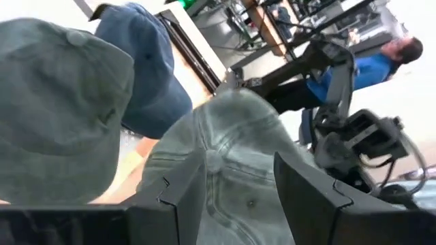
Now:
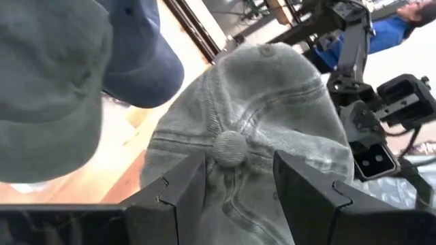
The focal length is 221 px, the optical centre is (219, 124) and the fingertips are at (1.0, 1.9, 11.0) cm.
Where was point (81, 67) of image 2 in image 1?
[108, 106]
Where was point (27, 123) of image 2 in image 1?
[61, 156]
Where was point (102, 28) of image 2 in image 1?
[128, 73]
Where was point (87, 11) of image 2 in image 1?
[119, 61]
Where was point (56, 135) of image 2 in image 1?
[83, 165]
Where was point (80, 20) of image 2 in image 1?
[112, 68]
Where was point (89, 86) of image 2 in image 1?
[113, 122]
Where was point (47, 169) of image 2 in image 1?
[70, 198]
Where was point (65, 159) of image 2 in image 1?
[85, 188]
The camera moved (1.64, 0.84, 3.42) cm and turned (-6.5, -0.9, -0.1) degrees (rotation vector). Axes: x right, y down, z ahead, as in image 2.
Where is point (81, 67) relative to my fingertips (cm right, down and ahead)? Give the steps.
Same point in image 1: (108, 106)
Lens distortion: small
Corrected for the turn = (108, 106) rotated by (6.5, 0.9, 0.1) degrees = (111, 80)
Parallax in x = 111 - 81 = 30 px
Pixels from centre = 111 - 219 = -108 px
Depth = (focal length * move right - pixels from centre * move ahead) / parallax = (221 * 1.64 - (-108) * 3.42) / 30 = (362.44 - (-369.36)) / 30 = 731.8 / 30 = 24.4 cm
Right of the camera: about -15.4 cm
Down from the camera: about -6.3 cm
From the fingertips = (right, down, depth) - fingertips = (-15.4, -6.3, 24.4) - (1.0, 1.9, 11.0) = (-16.4, -8.2, 13.4) cm
Would closing now pinch that exact spot? no
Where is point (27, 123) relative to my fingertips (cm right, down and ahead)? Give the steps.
Same point in image 1: (61, 156)
Lens distortion: small
Corrected for the turn = (61, 156) rotated by (6.5, 0.9, 0.1) degrees = (68, 130)
Parallax in x = 68 - 27 = 41 px
Pixels from centre = 68 - 219 = -151 px
Depth = (focal length * move right - pixels from centre * move ahead) / parallax = (221 * 1.64 - (-151) * 3.42) / 41 = (362.44 - (-516.42)) / 41 = 878.86 / 41 = 21.4 cm
Right of the camera: about -18.8 cm
Down from the camera: about -0.1 cm
From the fingertips = (right, down, depth) - fingertips = (-18.8, -0.1, 21.4) - (1.0, 1.9, 11.0) = (-19.8, -2.0, 10.4) cm
Would closing now pinch that exact spot? no
